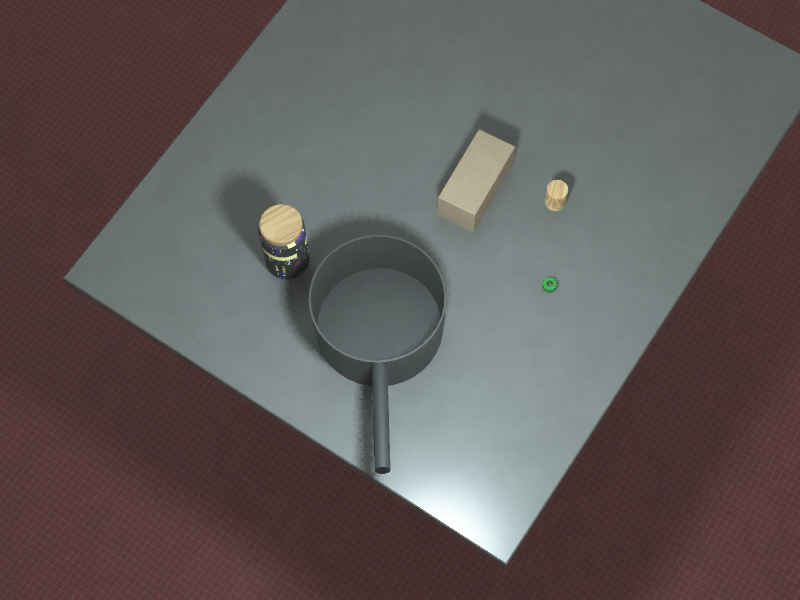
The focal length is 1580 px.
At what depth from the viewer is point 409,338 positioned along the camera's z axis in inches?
93.74

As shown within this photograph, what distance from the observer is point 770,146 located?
250.0 cm

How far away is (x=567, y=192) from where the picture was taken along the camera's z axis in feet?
7.960

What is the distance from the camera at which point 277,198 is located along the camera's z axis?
8.124ft

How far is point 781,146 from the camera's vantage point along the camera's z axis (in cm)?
333.2

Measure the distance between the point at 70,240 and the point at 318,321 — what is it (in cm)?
105.3

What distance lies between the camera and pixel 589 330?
238.7 centimetres

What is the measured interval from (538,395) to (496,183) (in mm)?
338

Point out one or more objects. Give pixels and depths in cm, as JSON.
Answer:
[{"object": "cylinder", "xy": [556, 195], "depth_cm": 242.5}, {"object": "jar", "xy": [284, 241], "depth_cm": 229.7}]

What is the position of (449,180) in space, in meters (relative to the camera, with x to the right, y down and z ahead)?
(0.076, -0.183, 2.413)

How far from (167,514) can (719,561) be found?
106.2cm

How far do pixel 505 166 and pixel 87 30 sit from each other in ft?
4.545

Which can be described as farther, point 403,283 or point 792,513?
point 792,513

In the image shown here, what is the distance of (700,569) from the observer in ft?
9.833

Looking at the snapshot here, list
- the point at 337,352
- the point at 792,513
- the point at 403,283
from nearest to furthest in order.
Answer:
the point at 337,352
the point at 403,283
the point at 792,513

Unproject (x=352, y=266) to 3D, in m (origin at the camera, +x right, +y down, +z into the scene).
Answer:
(-0.072, -0.051, 2.397)

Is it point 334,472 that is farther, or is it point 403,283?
point 334,472

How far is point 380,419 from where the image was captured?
86.60 inches
